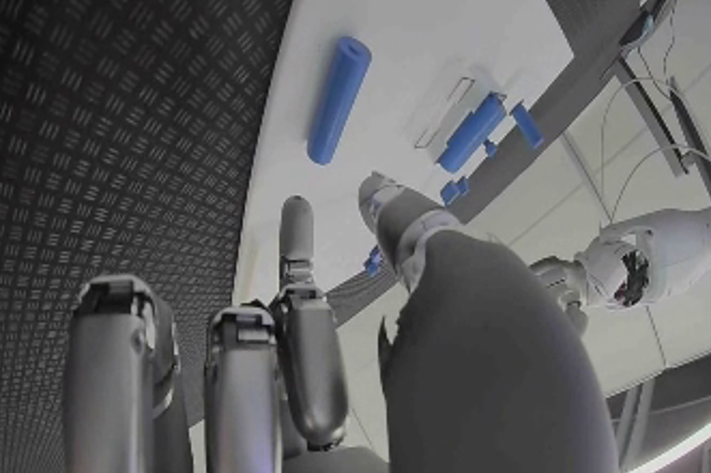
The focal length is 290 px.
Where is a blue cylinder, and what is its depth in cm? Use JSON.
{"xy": [349, 63], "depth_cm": 9.5}
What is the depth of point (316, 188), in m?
0.179
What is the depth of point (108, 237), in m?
0.102
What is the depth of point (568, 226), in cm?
130.7
